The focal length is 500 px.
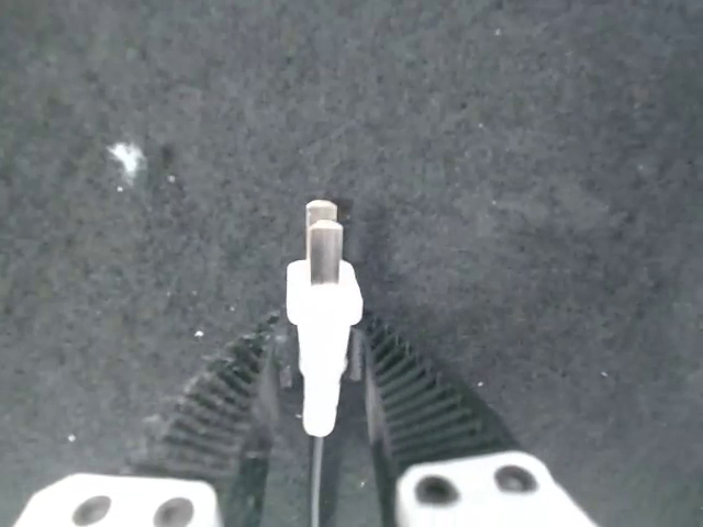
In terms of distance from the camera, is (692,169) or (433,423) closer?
(433,423)

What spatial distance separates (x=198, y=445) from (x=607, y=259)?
95 millimetres

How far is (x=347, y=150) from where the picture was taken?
4.08 inches

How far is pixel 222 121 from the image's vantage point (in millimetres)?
100

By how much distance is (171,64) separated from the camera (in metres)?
0.097

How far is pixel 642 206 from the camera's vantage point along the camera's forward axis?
111mm

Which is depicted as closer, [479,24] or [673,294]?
[479,24]

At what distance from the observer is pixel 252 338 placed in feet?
0.362

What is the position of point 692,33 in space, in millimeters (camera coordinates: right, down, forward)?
(70, -45, 100)

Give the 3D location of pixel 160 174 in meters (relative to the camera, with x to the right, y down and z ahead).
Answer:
(-0.038, -0.017, 0.103)

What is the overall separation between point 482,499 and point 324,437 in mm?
61

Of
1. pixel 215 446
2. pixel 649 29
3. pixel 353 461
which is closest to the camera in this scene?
pixel 215 446

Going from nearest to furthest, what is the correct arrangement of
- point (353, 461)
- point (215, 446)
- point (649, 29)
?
point (215, 446), point (649, 29), point (353, 461)

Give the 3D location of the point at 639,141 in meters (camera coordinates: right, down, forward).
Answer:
(0.063, -0.024, 0.107)

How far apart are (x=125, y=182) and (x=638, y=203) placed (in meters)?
0.110

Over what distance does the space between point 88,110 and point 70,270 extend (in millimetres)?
35

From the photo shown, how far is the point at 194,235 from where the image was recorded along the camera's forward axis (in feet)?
0.352

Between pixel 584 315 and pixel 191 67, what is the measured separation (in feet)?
0.337

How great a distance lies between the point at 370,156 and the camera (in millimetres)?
104

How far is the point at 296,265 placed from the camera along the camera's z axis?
11.0 centimetres

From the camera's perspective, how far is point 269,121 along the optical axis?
101 millimetres

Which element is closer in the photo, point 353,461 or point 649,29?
point 649,29
